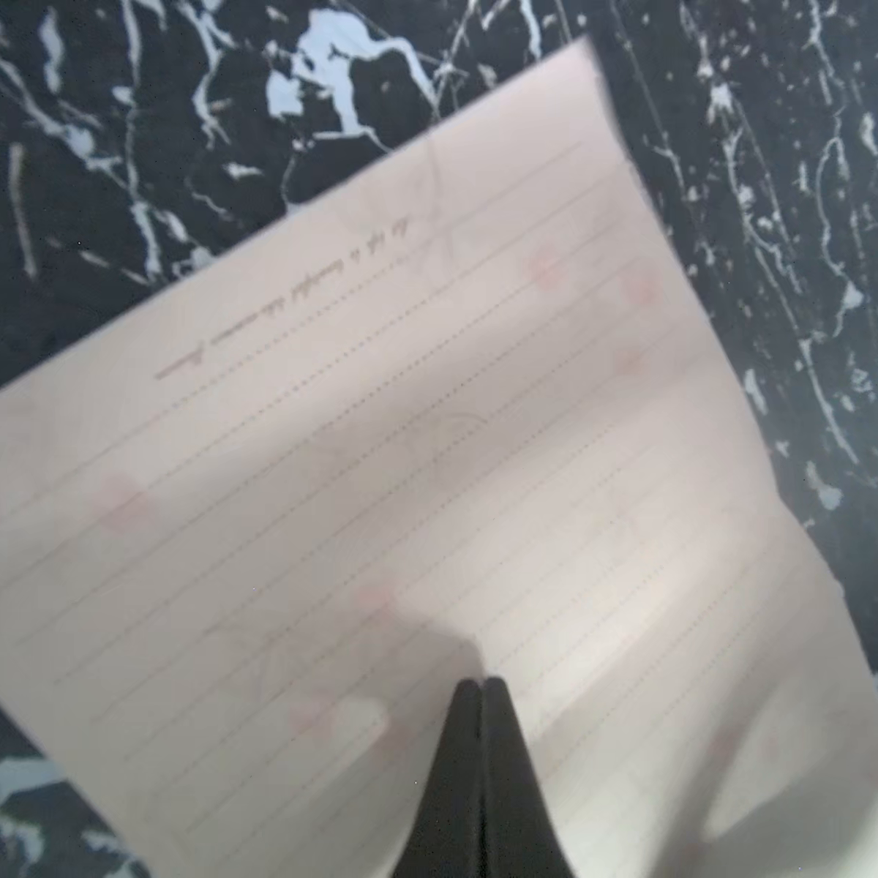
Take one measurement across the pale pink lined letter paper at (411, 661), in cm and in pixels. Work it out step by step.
Real size ≈ 14.5 cm
Opposite edges: (123, 836), (763, 450)
Size in the image = √((763 − 123)² + (836 − 450)²) = 747 px
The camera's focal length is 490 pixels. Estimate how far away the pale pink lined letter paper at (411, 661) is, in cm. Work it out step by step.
Depth = focal length × real size ÷ size in the image = 490 × 14.5 ÷ 747 = 9.5 cm
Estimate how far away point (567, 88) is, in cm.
10.5
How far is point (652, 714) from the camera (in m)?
0.110
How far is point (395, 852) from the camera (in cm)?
9.5
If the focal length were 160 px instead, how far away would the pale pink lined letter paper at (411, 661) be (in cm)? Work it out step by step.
Depth = focal length × real size ÷ size in the image = 160 × 14.5 ÷ 747 = 3.1 cm
